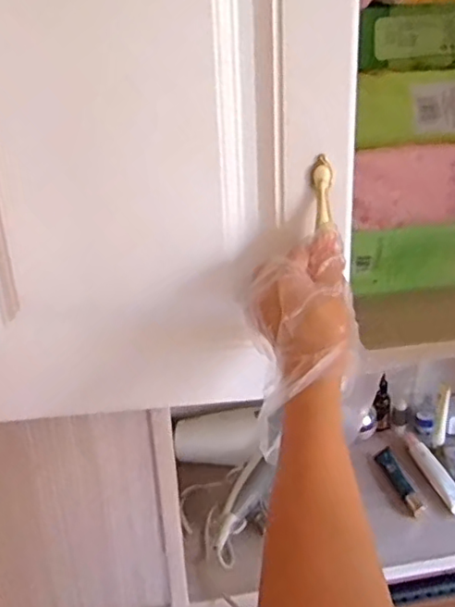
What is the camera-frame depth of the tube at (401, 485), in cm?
87.1
